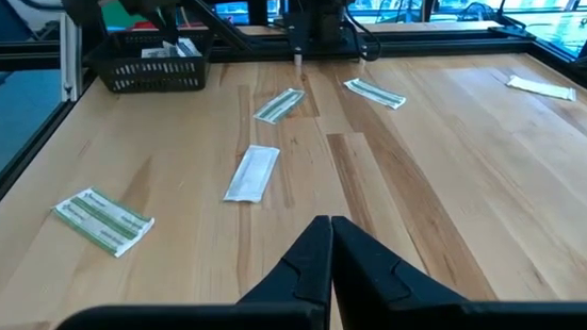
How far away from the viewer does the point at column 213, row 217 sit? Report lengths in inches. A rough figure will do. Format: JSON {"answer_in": 12}
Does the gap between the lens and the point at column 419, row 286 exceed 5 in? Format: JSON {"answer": false}
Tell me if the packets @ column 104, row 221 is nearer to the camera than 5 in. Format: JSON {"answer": false}
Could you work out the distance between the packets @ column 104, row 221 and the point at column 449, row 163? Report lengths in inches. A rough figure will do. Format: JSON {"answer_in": 13}
